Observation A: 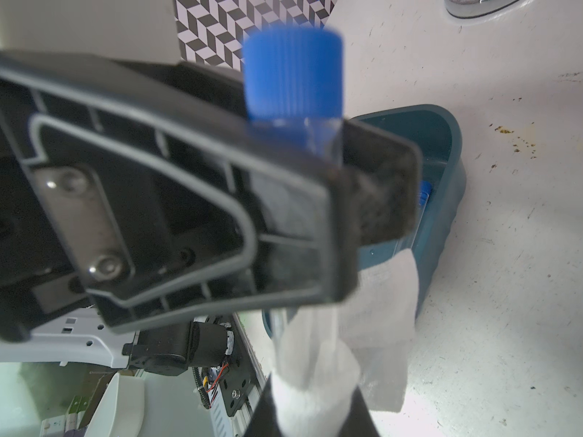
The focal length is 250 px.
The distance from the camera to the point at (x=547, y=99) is 205 millimetres.
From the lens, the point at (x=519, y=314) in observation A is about 168 millimetres away.
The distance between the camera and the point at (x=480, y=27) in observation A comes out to 280 millimetres.
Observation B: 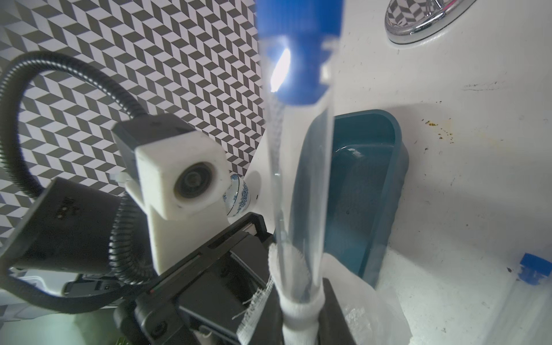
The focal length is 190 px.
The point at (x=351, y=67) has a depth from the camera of 404 millimetres.
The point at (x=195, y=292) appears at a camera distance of 105 millimetres.
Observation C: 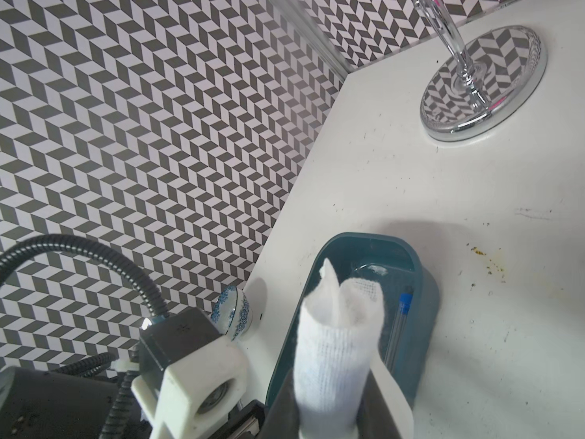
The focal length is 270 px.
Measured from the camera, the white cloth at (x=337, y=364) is 63 millimetres away.
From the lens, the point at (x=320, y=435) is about 67 millimetres away.
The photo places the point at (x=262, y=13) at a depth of 601 millimetres.
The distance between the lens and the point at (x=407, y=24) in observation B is 312 millimetres.
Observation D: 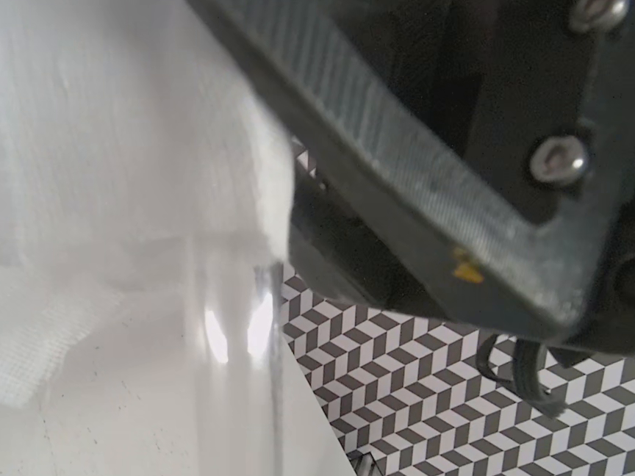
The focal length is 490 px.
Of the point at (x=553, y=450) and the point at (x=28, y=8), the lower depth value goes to the point at (x=28, y=8).
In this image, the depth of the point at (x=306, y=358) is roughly 688 millimetres.
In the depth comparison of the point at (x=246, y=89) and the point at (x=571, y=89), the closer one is the point at (x=246, y=89).
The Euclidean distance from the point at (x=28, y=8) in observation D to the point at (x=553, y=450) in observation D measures 726 millimetres.
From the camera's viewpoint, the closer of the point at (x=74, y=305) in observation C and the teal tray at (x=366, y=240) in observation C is the teal tray at (x=366, y=240) in observation C.
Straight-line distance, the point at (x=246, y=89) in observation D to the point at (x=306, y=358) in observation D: 647 millimetres.
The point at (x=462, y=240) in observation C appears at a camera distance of 272 millimetres.
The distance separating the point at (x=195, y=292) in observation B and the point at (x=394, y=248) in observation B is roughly 222 millimetres.
